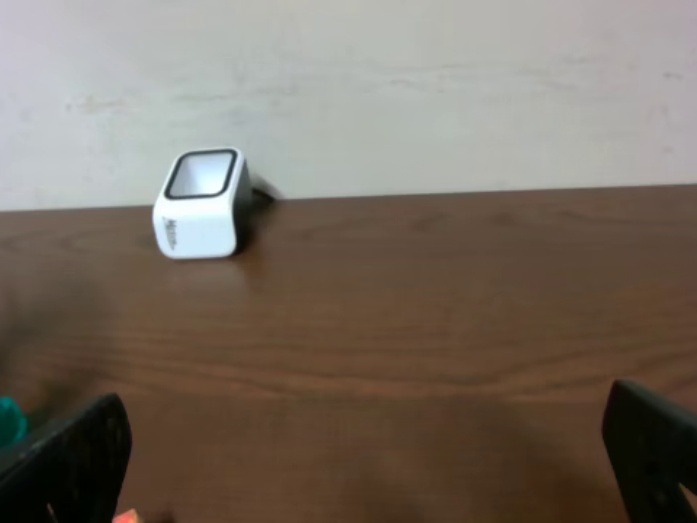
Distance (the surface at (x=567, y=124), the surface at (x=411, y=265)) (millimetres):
260
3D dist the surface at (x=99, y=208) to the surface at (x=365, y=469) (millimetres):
575
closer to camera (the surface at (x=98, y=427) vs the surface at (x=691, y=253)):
surface at (x=98, y=427)
